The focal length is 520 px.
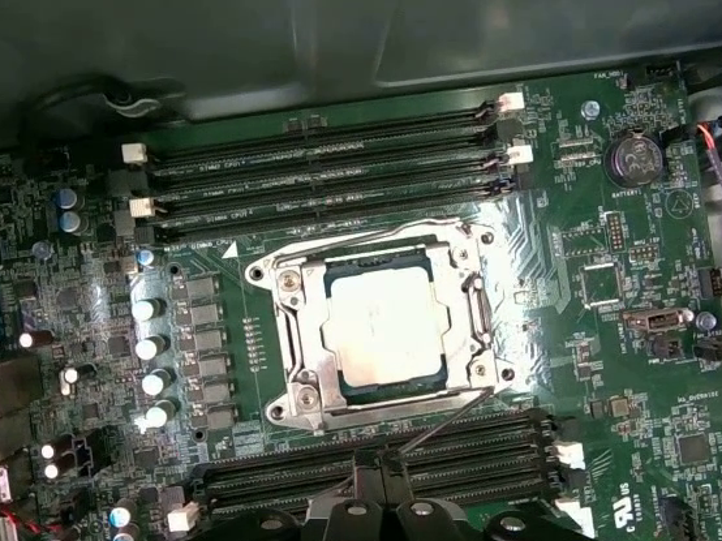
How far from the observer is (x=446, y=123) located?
208mm

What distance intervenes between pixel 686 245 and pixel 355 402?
0.153 m

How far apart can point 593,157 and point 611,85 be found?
3.2 centimetres

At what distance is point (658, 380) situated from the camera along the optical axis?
0.715 feet

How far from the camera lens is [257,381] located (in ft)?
0.669

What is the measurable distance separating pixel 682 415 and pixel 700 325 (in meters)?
0.038

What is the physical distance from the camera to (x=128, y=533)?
0.627ft

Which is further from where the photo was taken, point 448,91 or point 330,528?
point 448,91

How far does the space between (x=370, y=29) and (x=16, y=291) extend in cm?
16.5

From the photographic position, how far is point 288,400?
0.203 metres

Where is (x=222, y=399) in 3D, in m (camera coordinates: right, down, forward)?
(-0.053, 0.049, 0.196)

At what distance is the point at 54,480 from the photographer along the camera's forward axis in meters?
0.187

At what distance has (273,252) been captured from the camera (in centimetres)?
20.4

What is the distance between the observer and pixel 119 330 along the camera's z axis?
0.200m

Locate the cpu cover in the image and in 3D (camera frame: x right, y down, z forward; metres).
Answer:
[480, 323], at (0.047, 0.021, 0.207)

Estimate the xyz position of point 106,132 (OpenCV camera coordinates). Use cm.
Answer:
(-10.0, -5.4, 19.8)

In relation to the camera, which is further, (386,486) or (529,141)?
(529,141)

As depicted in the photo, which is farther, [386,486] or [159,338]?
[159,338]
